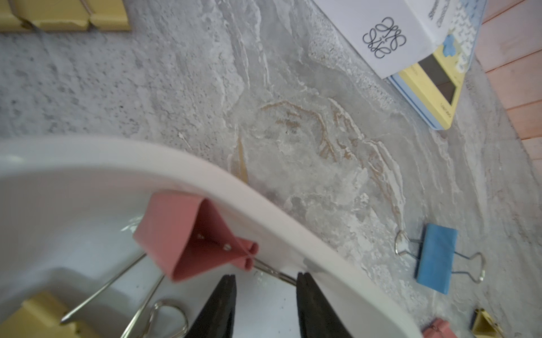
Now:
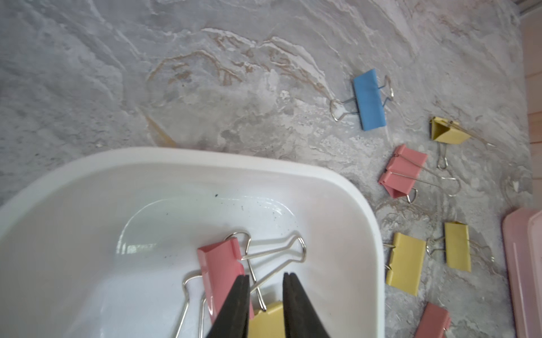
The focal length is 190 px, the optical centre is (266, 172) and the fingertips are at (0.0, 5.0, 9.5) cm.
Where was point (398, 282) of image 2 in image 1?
out of view
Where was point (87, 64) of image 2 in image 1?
[222, 62]
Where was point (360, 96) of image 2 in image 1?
[428, 244]
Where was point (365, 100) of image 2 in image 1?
[434, 253]
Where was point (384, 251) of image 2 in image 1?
out of view
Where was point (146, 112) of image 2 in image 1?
[242, 134]
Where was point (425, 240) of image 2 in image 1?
out of view
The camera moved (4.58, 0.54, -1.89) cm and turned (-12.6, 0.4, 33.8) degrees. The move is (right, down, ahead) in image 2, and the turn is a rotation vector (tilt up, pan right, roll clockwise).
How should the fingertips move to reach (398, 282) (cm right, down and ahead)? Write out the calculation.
Match in image 1: out of view, so can't triangulate
Estimated depth ≈ 18.4 cm
Right of the camera ≈ 12.8 cm
Down from the camera ≈ 10.0 cm
Offset = (right, down, depth) − fingertips = (12.8, 10.0, 18.4) − (0.0, 5.0, 9.5) = (12.8, 5.0, 8.9) cm
Between the fingers? no
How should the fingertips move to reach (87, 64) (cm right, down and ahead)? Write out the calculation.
Match in image 1: (222, 62)
Lens distortion: small
With the camera's turn undone = (222, 62) rotated by (12.6, -0.4, -33.8) degrees = (139, 53)
Parallax in x = 139 − 87 = 52 px
Pixels from centre = 139 − 266 = -127 px
Depth = (focal length × move right − pixels from centre × move ahead) ÷ parallax = (190 × 4.58 − (-127) × (-1.89)) ÷ 52 = (870.2 − 240.03) ÷ 52 = 630.17 ÷ 52 = 12.1 cm
Right of the camera ≈ -11.4 cm
Down from the camera ≈ -6.5 cm
Offset = (right, down, depth) − fingertips = (-11.4, -6.5, 12.1) − (0.0, 5.0, 9.5) = (-11.4, -11.5, 2.6) cm
Between the fingers? no
